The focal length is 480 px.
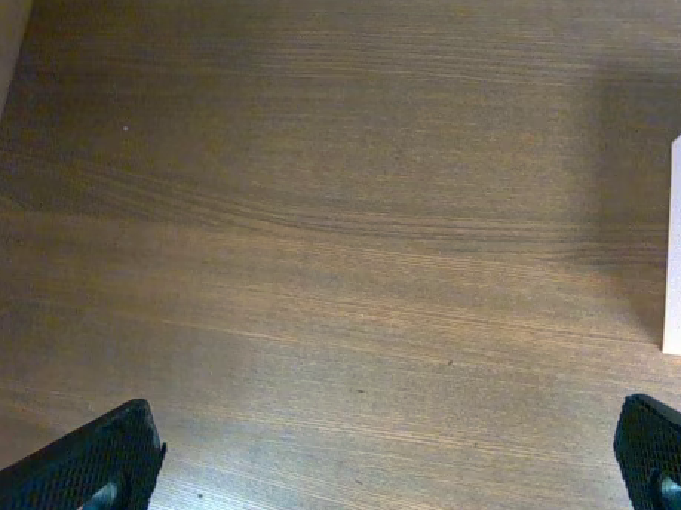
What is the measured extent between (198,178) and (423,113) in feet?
0.800

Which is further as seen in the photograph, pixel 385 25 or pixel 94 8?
pixel 94 8

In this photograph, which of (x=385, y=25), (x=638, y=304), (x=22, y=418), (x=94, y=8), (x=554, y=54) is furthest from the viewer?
(x=94, y=8)

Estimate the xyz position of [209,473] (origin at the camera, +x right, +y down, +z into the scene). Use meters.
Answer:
(-0.121, 0.205, 0.465)

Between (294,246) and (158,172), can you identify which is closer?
(294,246)

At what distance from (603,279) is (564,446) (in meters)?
0.147

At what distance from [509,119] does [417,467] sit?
0.330 meters

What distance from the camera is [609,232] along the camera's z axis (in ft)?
1.322

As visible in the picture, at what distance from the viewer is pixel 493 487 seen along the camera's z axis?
1.297 ft

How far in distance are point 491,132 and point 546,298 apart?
0.540ft

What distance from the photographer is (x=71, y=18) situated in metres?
0.607

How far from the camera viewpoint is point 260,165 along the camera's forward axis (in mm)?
506

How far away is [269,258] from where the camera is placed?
0.486 meters

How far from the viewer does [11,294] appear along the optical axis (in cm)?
56.0

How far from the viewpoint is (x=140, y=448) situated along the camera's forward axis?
94 millimetres

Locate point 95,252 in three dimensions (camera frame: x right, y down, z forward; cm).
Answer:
(-25.8, -0.3, 54.1)

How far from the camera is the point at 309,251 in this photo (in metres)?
0.475

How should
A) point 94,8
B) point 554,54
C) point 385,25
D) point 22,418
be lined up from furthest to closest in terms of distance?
1. point 94,8
2. point 22,418
3. point 385,25
4. point 554,54

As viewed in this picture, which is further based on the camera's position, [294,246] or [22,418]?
[22,418]

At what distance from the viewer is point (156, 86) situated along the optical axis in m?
0.558

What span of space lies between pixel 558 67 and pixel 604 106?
5.8 centimetres

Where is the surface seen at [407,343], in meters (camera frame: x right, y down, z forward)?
(0.061, 0.080, 0.435)

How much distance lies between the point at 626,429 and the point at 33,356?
1.939ft
